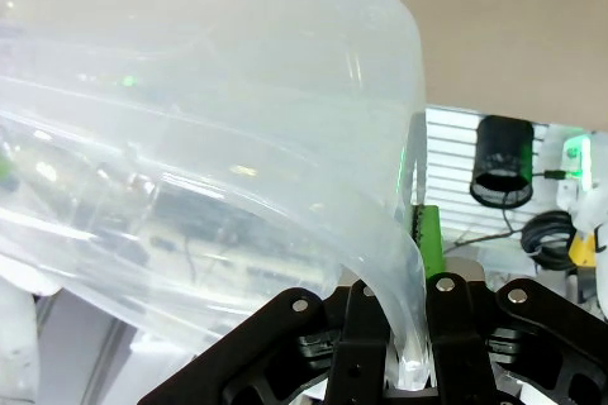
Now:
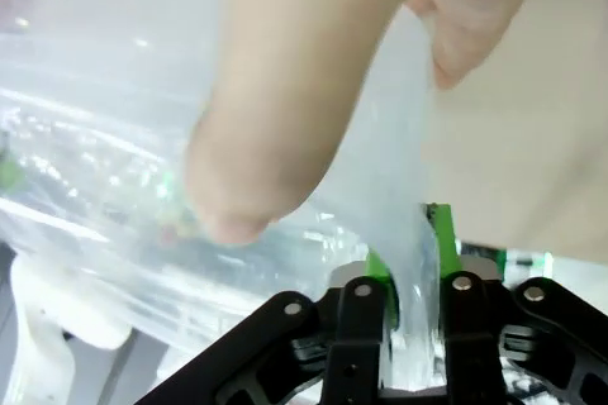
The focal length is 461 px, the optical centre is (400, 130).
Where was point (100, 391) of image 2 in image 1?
[90, 381]
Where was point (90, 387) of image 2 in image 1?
[80, 377]
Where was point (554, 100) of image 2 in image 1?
out of view
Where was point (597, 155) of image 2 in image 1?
out of view
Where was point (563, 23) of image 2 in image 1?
out of view
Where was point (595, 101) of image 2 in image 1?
out of view
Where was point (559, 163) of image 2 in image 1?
out of view
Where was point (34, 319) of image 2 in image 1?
out of view
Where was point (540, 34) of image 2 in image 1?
out of view
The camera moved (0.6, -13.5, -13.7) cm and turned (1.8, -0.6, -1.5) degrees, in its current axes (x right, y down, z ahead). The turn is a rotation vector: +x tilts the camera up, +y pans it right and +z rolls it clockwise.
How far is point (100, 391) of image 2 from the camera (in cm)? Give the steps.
Match in image 1: (90, 381)
Lens distortion: too large to triangulate
Depth by eye ≈ 232.8 cm
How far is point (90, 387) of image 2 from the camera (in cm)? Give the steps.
Match in image 1: (80, 377)
Lens distortion: too large to triangulate
Depth by eye ≈ 231.0 cm
